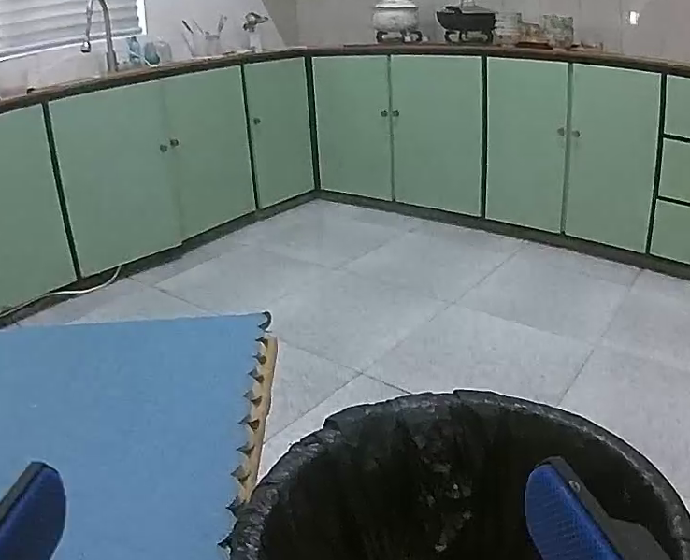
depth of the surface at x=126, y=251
The range from the camera to the surface at x=126, y=251 is 210.9cm.
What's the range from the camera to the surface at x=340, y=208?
In this image, the depth of the surface at x=340, y=208 is roughly 277.4cm.
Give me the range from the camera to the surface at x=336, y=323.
From the lens, the surface at x=336, y=323 is about 173.4cm away.
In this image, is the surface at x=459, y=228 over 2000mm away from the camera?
Yes.
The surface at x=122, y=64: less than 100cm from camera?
No.
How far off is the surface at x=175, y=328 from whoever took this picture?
Measured from the camera, the surface at x=175, y=328 is 67.1cm away.
